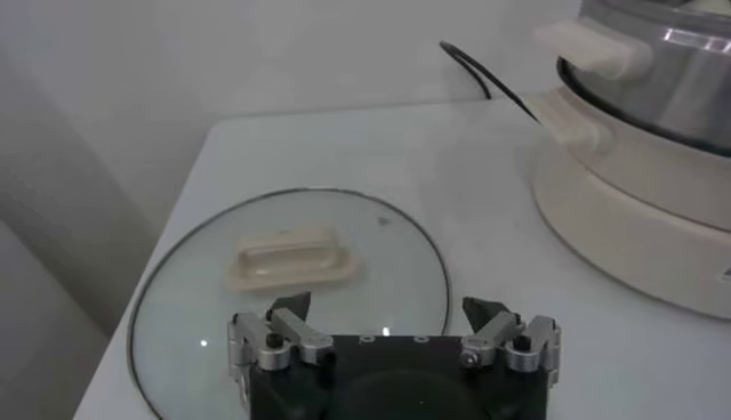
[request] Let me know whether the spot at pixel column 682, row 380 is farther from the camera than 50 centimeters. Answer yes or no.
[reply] No.
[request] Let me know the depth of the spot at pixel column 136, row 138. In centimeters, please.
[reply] 59.4 centimeters.
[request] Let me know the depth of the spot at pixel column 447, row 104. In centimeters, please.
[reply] 61.7 centimeters.
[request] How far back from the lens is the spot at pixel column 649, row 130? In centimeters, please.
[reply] 26.7 centimeters.
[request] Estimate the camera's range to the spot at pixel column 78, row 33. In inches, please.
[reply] 19.5 inches.
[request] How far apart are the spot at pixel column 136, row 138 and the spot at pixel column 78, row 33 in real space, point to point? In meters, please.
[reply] 0.157 meters.
